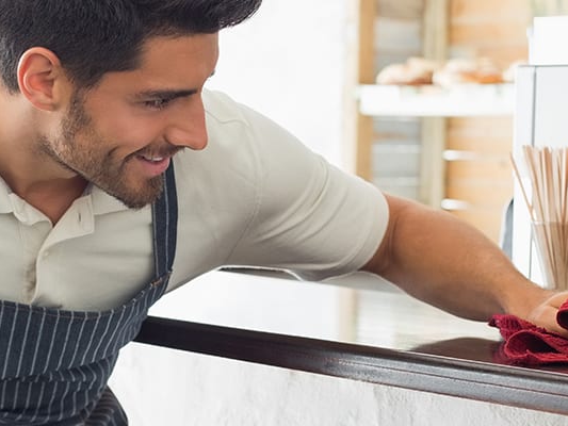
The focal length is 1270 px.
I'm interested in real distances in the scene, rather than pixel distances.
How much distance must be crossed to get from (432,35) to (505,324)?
3157 mm

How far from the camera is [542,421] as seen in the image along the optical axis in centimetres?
150

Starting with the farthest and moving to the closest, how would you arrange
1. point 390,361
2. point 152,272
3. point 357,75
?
point 357,75 > point 152,272 > point 390,361

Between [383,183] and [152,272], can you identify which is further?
[383,183]

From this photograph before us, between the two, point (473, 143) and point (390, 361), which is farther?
point (473, 143)

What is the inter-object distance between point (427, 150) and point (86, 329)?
3084 mm

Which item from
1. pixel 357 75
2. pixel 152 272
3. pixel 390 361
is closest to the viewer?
pixel 390 361

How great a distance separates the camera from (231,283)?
1852mm

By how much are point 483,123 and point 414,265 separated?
9.56 ft

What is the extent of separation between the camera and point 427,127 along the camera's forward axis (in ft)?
14.4

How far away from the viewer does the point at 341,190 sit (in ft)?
4.92

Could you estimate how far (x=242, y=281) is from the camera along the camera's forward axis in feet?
6.17

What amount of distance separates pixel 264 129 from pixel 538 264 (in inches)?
17.9

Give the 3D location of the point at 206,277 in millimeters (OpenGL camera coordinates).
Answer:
(-119, -99, -1942)

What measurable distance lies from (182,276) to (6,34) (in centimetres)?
36

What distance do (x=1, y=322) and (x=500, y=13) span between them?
3163 mm

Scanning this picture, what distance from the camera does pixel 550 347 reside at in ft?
4.02

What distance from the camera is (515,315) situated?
1314mm

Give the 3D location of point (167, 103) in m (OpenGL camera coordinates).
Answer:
(-0.11, 0.11, -1.25)

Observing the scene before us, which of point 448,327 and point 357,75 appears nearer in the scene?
point 448,327

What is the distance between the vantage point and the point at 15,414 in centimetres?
148

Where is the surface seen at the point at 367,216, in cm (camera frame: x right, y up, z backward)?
(10, 0, -150)

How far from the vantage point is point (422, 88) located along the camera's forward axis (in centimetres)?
377
